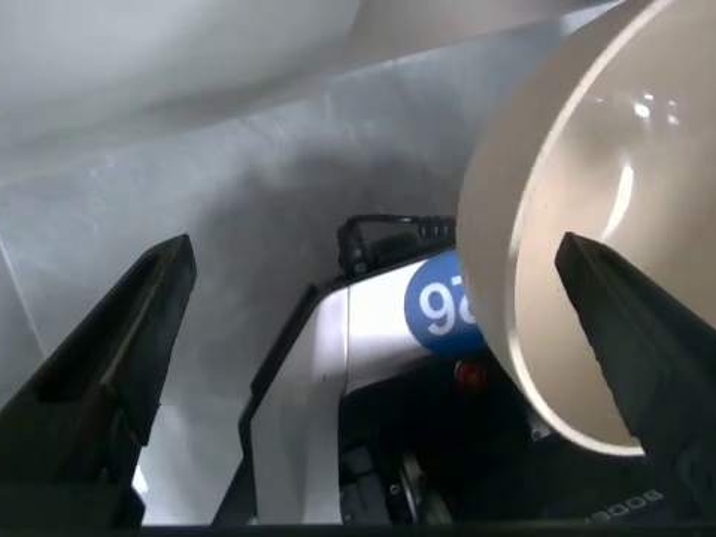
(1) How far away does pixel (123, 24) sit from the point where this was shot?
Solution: It's 8 inches away.
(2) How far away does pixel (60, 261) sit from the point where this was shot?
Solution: It's 24 inches away.
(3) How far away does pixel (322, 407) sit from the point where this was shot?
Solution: It's 18 inches away.
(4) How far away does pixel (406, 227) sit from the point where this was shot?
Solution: It's 18 inches away.
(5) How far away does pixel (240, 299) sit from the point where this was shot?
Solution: It's 26 inches away.
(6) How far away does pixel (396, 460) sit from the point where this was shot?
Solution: It's 20 inches away.
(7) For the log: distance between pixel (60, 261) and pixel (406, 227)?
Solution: Roughly 18 inches in a straight line.
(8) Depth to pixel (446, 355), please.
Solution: Its depth is about 18 inches.
